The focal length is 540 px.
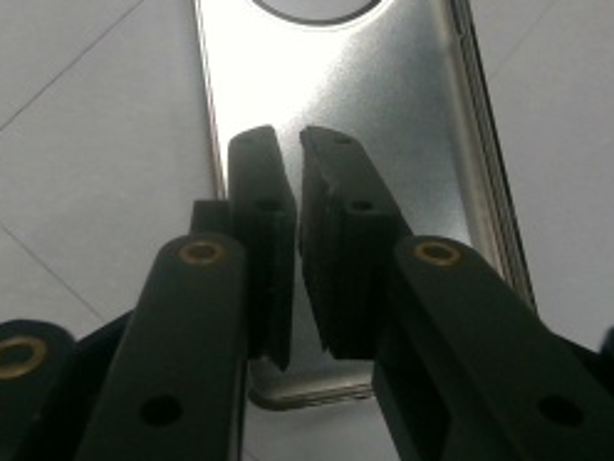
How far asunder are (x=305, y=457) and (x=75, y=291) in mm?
72

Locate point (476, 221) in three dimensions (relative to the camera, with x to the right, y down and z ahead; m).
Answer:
(0.047, -0.003, 0.156)

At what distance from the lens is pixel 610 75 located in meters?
0.173

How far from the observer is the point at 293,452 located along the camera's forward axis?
136 millimetres

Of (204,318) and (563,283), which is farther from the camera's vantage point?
(563,283)

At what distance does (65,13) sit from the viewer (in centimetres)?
14.6

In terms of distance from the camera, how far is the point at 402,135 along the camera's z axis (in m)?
0.157

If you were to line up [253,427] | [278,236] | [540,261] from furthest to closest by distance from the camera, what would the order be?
[540,261], [253,427], [278,236]

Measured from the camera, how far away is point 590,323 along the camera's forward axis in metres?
0.157

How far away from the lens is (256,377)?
0.451ft

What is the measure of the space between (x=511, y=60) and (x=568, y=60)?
0.72 inches

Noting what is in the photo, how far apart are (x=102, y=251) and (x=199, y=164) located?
3.5 cm

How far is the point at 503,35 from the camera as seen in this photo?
16.9 cm

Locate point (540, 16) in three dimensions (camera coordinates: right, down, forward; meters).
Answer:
(0.072, -0.066, 0.173)

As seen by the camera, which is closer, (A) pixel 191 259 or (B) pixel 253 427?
(A) pixel 191 259

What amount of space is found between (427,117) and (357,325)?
9.3 centimetres

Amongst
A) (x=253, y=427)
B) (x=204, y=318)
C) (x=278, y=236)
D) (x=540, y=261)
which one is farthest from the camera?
(x=540, y=261)

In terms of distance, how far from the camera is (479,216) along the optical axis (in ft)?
0.515

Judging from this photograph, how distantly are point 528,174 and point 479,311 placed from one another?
0.109 m

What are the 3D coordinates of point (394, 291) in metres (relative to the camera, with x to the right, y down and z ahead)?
(0.011, 0.008, 0.073)

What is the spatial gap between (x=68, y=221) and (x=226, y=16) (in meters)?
0.074

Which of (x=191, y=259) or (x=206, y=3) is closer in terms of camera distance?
(x=191, y=259)

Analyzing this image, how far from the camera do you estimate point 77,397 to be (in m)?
0.056
